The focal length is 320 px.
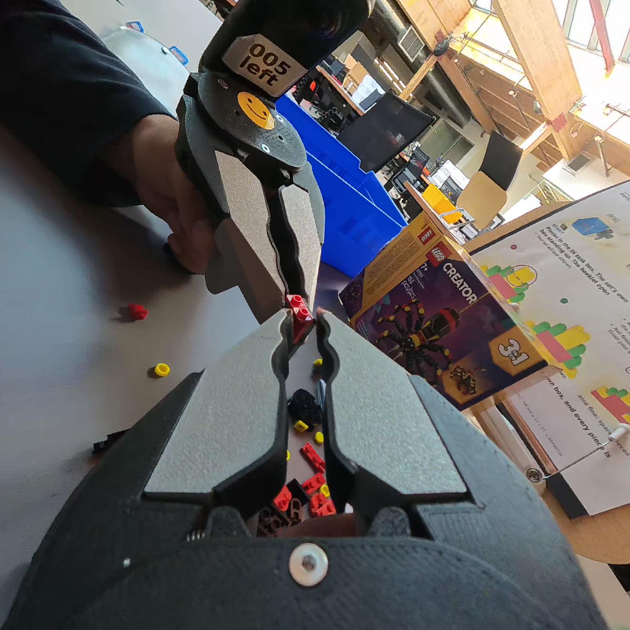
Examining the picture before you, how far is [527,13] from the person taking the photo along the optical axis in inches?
194.93

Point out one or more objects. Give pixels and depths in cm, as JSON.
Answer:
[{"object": "purple set box", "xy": [442, 329], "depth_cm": 31.2}, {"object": "blue bin", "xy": [342, 191], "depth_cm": 38.3}]

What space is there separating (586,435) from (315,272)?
0.300 m

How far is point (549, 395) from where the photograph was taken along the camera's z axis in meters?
0.317

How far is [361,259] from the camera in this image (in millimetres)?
471

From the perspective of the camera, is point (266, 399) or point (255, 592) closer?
point (255, 592)

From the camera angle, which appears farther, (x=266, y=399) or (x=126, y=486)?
(x=266, y=399)

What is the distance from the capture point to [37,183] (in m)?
0.227

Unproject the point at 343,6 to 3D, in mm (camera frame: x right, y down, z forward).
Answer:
(13, -143, 165)

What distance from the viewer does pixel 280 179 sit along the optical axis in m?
0.206

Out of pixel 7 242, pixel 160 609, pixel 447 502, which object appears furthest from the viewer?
pixel 7 242

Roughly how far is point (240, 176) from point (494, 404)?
0.286 m

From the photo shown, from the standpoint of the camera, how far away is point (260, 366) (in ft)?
0.317

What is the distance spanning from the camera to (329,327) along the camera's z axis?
119 millimetres

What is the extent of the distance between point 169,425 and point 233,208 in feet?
0.382

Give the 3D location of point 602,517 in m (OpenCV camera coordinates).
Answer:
(0.239, 0.170, 0.260)

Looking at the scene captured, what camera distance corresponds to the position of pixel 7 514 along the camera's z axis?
111 millimetres

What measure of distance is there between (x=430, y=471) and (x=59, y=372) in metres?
0.176
